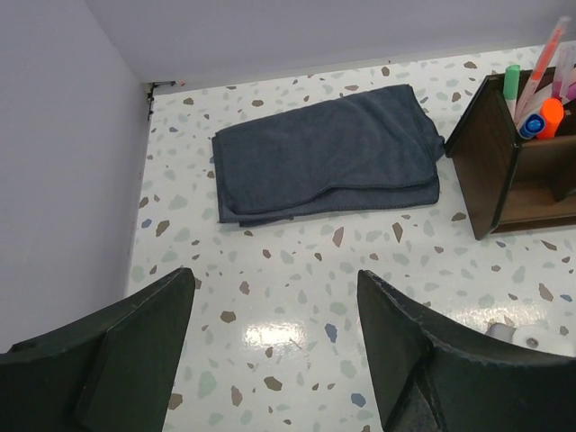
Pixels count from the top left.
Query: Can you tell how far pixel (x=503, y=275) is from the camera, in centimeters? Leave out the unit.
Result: 40.3
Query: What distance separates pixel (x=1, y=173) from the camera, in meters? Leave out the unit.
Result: 0.330
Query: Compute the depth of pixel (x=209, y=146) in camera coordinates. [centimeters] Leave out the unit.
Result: 52.7
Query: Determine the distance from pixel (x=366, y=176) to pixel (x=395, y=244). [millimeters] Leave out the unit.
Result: 95
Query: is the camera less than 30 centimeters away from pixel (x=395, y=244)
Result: Nope.
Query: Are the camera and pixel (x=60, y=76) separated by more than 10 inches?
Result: Yep.
